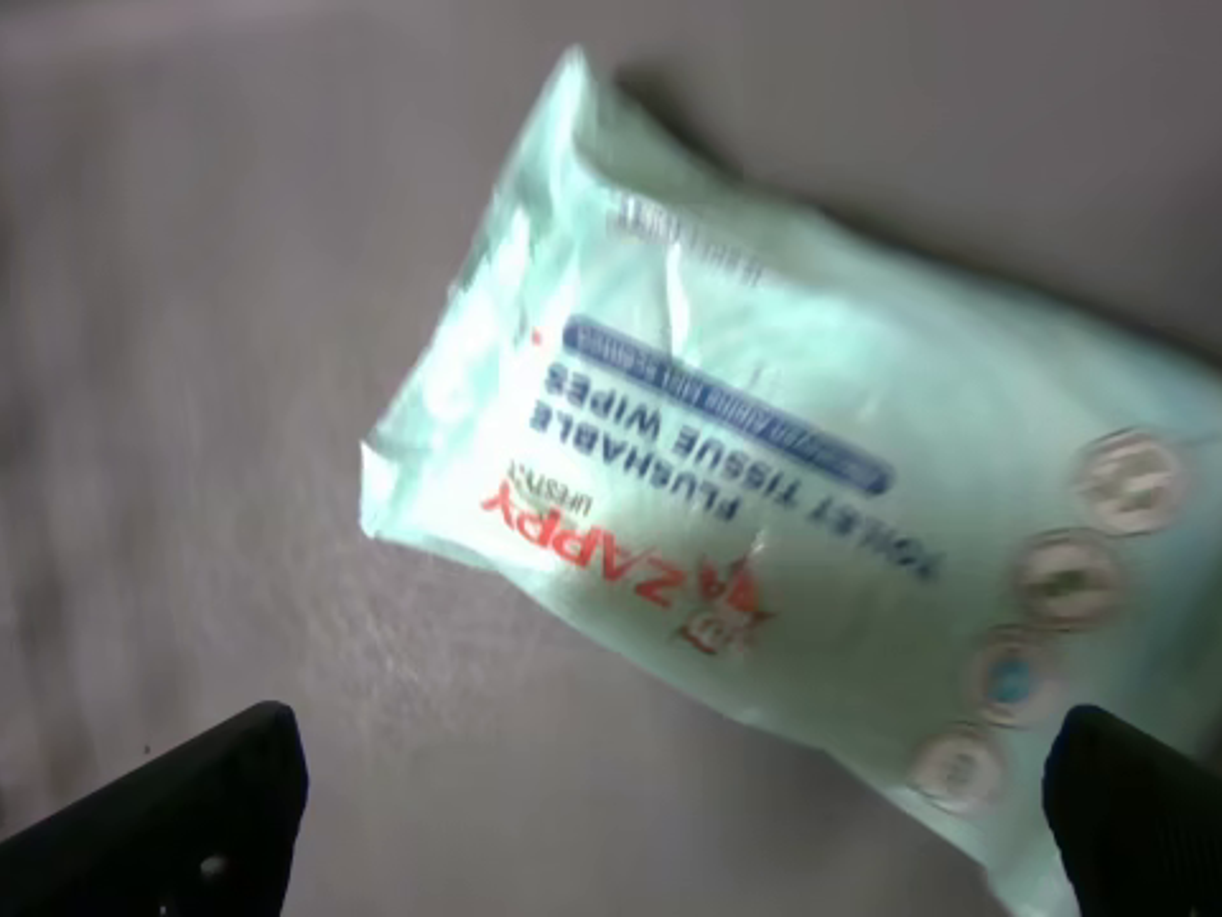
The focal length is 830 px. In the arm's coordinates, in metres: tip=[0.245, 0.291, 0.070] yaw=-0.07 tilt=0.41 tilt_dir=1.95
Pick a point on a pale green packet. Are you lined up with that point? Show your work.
Pale green packet: at (925, 518)
Going straight down, the gripper lands at: (692, 680)
Gap right in the image: about 0.031 m
Gap up in the image: about 0.025 m
Image right, in the arm's axes = (cos(yaw), sin(yaw)) = (cos(-0.07), sin(-0.07)) = (0.998, -0.070)
Image up, in the arm's axes = (-sin(yaw), cos(yaw)) = (0.070, 0.998)
Move = gap right * image right + gap up * image up = 0.031 * (0.998, -0.070) + 0.025 * (0.070, 0.998) = (0.033, 0.023) m
New position = tip + move = (0.245, 0.291) + (0.033, 0.023) = (0.278, 0.314) m
Distance to move = sqrt(0.033^2 + 0.023^2) = 0.040 m
Lined up (within 0.02 m)? 0.040 >= 0.02, so no
